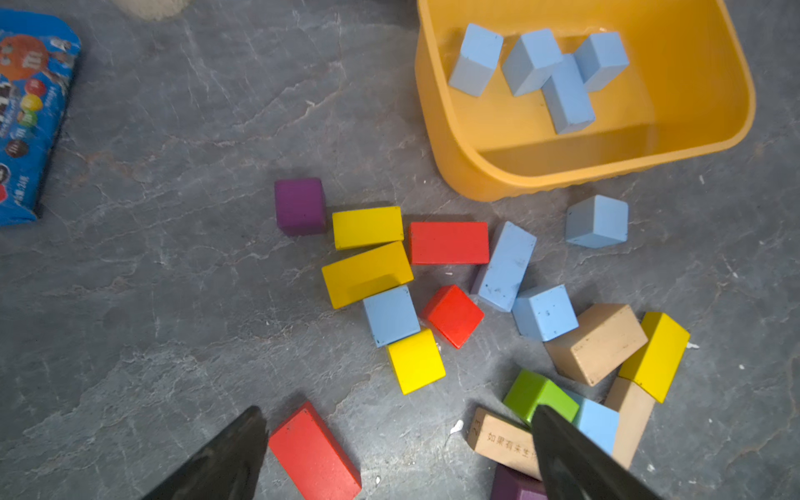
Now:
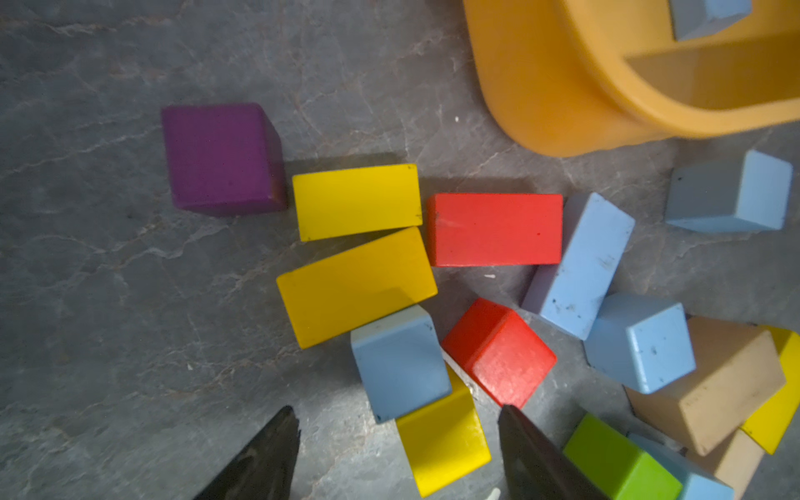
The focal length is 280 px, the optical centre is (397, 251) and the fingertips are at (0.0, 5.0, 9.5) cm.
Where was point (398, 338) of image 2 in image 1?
[389, 299]
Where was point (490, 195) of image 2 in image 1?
[442, 223]
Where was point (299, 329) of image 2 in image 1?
[333, 297]
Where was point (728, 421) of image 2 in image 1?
[608, 363]
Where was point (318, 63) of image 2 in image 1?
[346, 155]
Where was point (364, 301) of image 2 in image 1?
[371, 281]
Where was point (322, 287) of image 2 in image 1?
[347, 273]
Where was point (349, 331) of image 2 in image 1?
[362, 299]
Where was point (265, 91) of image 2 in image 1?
[317, 170]
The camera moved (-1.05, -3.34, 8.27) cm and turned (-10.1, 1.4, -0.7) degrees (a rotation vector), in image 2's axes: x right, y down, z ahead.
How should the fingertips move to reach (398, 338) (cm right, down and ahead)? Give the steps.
Same point in image 1: (389, 299)
Lens distortion: small
Corrected for the turn = (389, 299) rotated by (10.1, -1.4, 0.7) degrees = (382, 249)
Disparity in y = 249 - 338 = -89 px
Pixels from centre = 249 - 251 = -2 px
Depth = (focal length · move down - pixels from centre · move ahead) / disparity = (280 · (-3.34) - (-2) · 8.27) / (-89) = (-935.2 - (-16.54)) / (-89) = -918.66 / (-89) = 10.3 cm
Right of the camera ≈ 0.0 cm
Down from the camera ≈ 3.0 cm
Offset = (right, down, depth) - fingertips = (0.0, 3.0, 10.3) - (0.0, 5.0, 9.5) = (0.0, -2.0, 0.8) cm
Between the fingers? no
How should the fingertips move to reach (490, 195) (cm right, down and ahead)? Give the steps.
Same point in image 1: (442, 223)
Lens distortion: small
Corrected for the turn = (442, 223) rotated by (10.1, -1.4, 0.7) degrees = (437, 172)
Disparity in x = 437 - 490 = -53 px
Pixels from centre = 437 - 397 = 40 px
Depth = (focal length · move right - pixels from centre · move ahead) / disparity = (280 · (-1.05) - 40 · 8.27) / (-53) = (-294 - 330.8) / (-53) = -624.8 / (-53) = 11.8 cm
Right of the camera ≈ 3.9 cm
Down from the camera ≈ -2.2 cm
Offset = (right, down, depth) - fingertips = (3.9, -2.2, 11.8) - (0.0, 5.0, 9.5) = (3.9, -7.2, 2.3) cm
Between the fingers? no
